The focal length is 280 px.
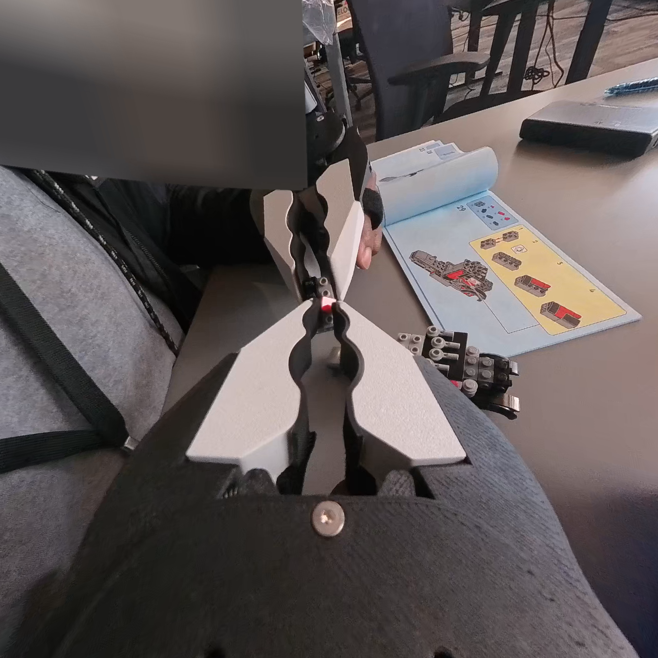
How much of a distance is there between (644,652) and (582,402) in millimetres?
107

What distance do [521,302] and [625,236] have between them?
10.9 cm

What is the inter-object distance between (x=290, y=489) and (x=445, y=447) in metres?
0.150

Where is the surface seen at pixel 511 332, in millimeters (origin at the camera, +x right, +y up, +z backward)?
(136, -3, -206)

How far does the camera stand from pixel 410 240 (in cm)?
29.8

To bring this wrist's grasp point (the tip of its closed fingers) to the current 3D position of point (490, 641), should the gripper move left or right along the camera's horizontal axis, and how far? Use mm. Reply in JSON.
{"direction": "right", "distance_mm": 24}

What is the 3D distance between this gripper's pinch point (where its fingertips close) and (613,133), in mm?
367

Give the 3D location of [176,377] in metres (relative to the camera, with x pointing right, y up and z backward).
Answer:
(-0.152, -0.048, -0.274)

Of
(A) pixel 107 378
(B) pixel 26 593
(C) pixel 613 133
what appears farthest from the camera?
(C) pixel 613 133

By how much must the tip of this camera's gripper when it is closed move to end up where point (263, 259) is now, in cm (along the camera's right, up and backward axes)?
(-8.1, 7.3, -19.3)

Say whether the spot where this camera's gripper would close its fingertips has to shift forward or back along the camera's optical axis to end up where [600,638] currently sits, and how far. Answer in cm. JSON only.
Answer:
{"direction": "back", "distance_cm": 11.1}

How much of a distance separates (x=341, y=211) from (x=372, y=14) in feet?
3.373

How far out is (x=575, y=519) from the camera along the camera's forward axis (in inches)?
5.52

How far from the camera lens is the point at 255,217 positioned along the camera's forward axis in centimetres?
20.2

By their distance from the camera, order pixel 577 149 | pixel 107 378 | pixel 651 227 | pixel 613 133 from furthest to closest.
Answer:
1. pixel 577 149
2. pixel 613 133
3. pixel 651 227
4. pixel 107 378

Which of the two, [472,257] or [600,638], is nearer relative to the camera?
[600,638]

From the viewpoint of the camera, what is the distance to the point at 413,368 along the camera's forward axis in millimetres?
92

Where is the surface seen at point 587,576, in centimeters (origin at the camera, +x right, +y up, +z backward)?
(12.0, -11.5, -12.8)

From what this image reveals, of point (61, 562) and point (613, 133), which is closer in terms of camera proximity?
point (61, 562)

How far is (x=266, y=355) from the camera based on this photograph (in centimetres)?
9.5

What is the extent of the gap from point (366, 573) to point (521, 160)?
43.4cm

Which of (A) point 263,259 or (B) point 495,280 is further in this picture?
(A) point 263,259

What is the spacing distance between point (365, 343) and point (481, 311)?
0.165 m

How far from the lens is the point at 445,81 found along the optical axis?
1.036m

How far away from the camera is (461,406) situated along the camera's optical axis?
7.8cm

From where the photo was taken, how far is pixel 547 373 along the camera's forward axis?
0.184 meters

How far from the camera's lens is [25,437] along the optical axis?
14.8 cm
